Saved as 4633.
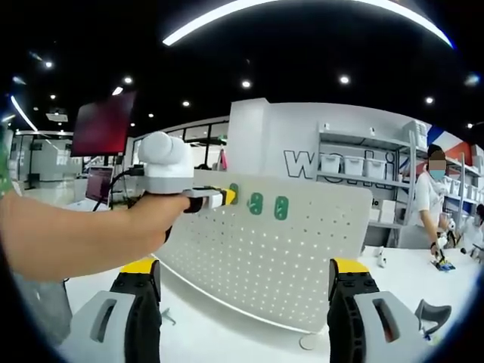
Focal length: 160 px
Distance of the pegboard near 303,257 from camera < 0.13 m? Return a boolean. False
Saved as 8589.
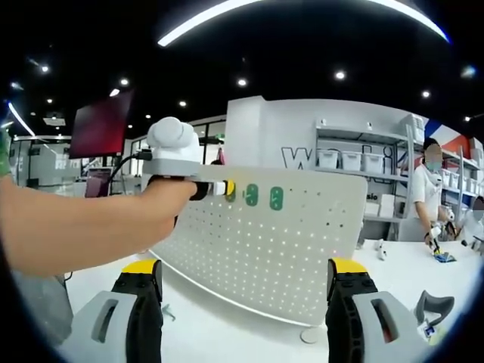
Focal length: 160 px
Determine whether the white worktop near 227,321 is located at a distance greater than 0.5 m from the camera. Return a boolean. False
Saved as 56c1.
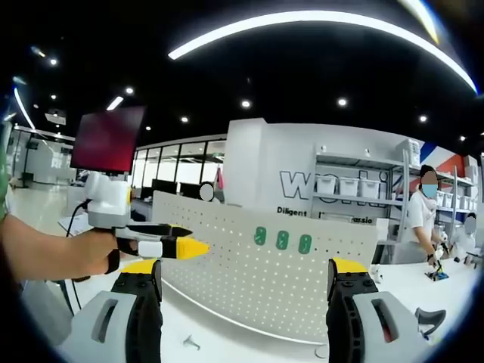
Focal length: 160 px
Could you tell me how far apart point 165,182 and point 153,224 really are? Roughly 2.96 m
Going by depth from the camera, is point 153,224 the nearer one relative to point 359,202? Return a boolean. True
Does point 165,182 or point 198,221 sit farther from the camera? Point 165,182
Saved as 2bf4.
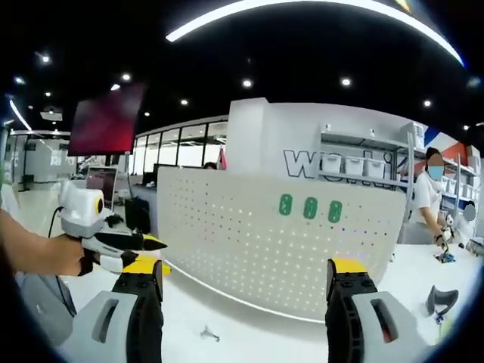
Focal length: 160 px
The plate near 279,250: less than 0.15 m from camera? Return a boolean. False
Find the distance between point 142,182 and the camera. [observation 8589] Roughly 0.55 m
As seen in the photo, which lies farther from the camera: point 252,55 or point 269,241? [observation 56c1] Point 252,55
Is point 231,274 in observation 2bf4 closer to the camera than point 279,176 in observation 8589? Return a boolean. False
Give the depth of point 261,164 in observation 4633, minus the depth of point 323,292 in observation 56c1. 2.47 m
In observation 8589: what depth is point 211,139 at Roughly 3.97 m
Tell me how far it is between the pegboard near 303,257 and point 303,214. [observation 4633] Roughly 0.08 m
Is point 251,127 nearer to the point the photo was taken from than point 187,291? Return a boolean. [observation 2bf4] False
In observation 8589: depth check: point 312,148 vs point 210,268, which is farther Point 312,148
